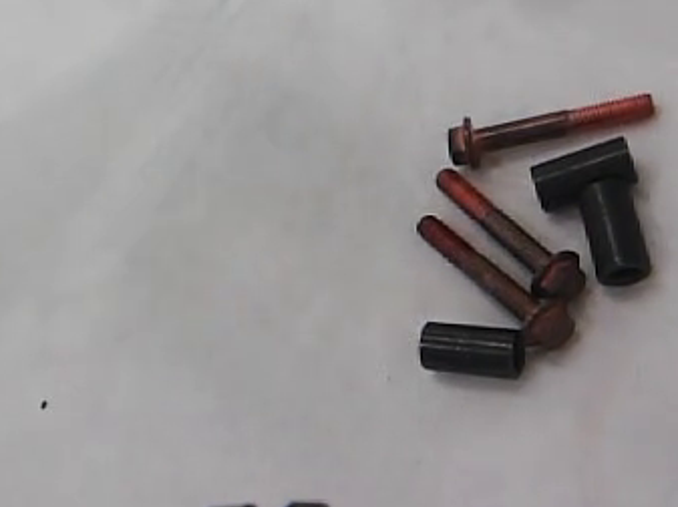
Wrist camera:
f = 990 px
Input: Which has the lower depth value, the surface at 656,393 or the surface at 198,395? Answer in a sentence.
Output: Comparing the surface at 656,393 with the surface at 198,395, the nearer to the camera is the surface at 656,393.
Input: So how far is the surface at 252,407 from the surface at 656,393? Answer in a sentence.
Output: The vector from the surface at 252,407 to the surface at 656,393 has a length of 148 millimeters.
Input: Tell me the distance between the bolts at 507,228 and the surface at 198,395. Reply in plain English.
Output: Straight-line distance, the bolts at 507,228 to the surface at 198,395: 139 millimeters.
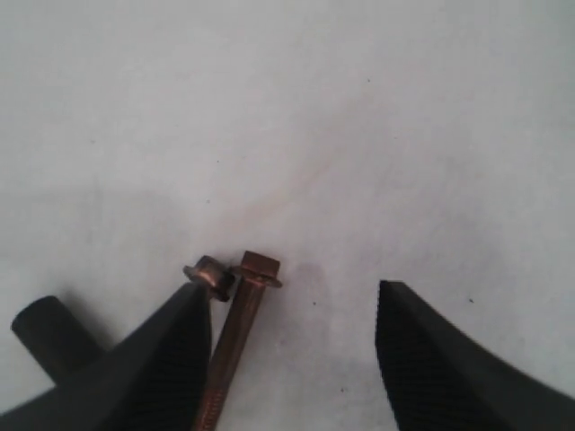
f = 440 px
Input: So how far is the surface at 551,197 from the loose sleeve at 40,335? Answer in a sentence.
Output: The vector from the surface at 551,197 to the loose sleeve at 40,335 has a length of 181 millimeters.
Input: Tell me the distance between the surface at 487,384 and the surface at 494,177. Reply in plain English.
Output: Straight-line distance, the surface at 487,384 to the surface at 494,177: 110 millimeters.
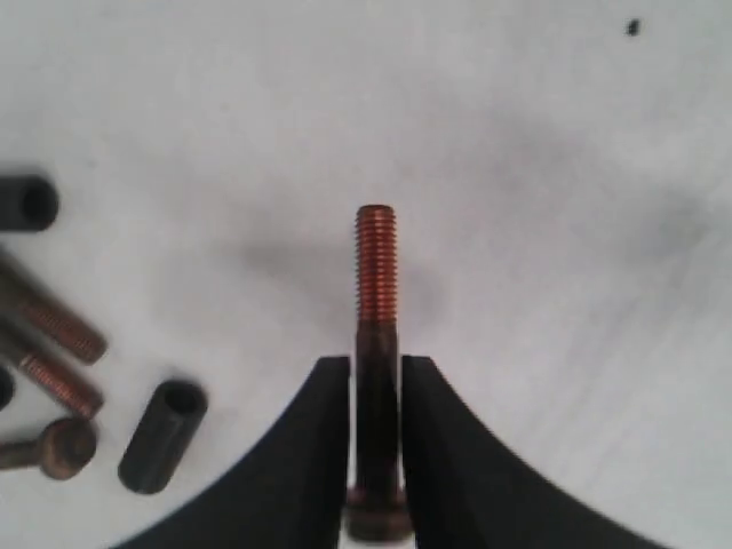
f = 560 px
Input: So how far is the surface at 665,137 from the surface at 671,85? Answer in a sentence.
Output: The vector from the surface at 665,137 to the surface at 671,85 has a length of 13 millimeters.
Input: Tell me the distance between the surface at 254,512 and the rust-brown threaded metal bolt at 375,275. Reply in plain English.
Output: Straight-line distance, the surface at 254,512 to the rust-brown threaded metal bolt at 375,275: 55 millimeters.
